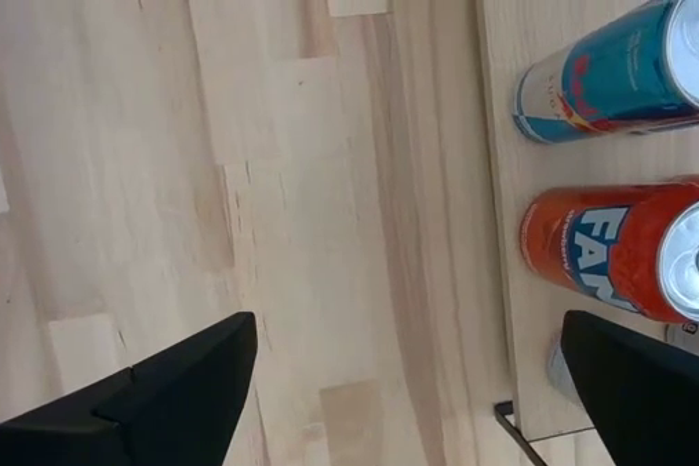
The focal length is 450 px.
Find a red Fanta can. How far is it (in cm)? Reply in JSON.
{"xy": [656, 247], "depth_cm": 18.6}
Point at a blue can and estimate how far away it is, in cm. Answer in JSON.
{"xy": [687, 59], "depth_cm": 16.3}
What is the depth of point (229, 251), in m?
0.323
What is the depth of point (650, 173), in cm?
31.2
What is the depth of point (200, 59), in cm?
30.4
